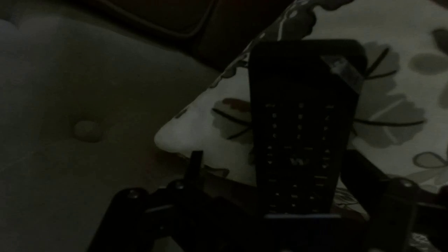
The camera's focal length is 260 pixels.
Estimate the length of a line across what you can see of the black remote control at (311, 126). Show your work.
Actual size ≈ 5.4 cm
Edges: (252, 127), (351, 126)
Apparent size = sqrt((351 - 252)^2 + (127 - 126)^2) = 99 px
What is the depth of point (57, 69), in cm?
21.5
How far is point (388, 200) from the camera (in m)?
0.098
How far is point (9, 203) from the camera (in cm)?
14.6
